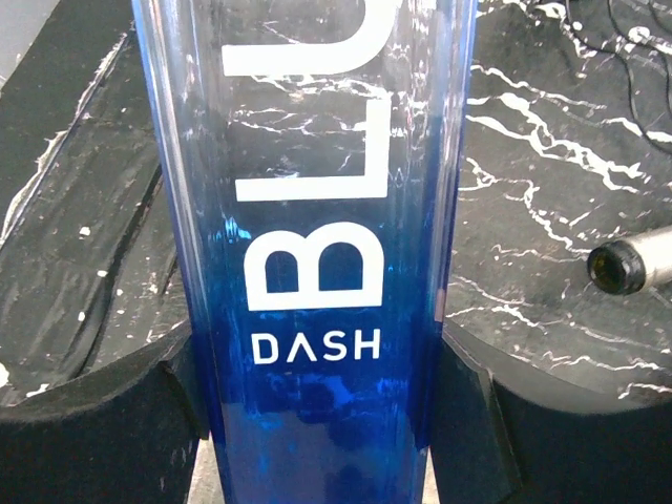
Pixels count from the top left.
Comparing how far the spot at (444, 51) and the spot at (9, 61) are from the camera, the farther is the spot at (9, 61).
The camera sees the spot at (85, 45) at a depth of 315 millimeters.
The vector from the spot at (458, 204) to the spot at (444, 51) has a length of 227 millimeters.
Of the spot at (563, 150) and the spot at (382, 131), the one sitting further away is the spot at (563, 150).
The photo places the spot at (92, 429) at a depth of 61 millimeters.
